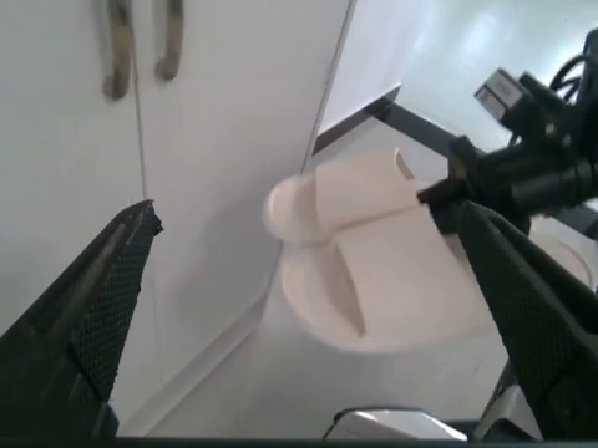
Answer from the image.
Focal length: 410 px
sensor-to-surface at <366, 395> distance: 90.7 cm
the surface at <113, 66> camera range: 29.3 cm
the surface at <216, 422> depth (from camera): 81.0 cm
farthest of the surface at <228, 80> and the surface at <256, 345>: the surface at <256, 345>
